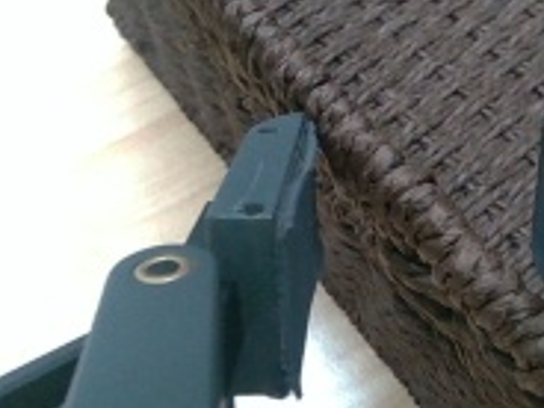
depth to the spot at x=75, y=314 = 22.2 centimetres
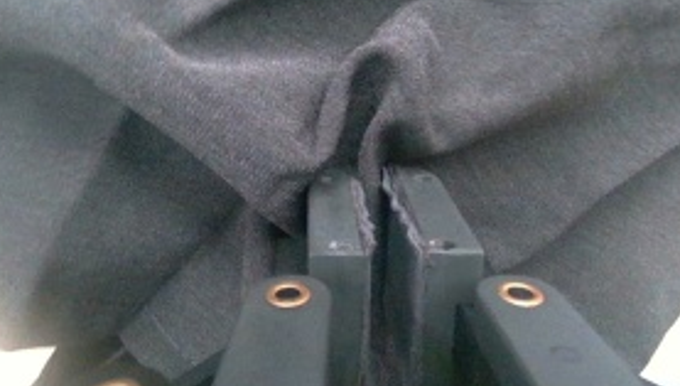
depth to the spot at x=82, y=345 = 11.8 centimetres
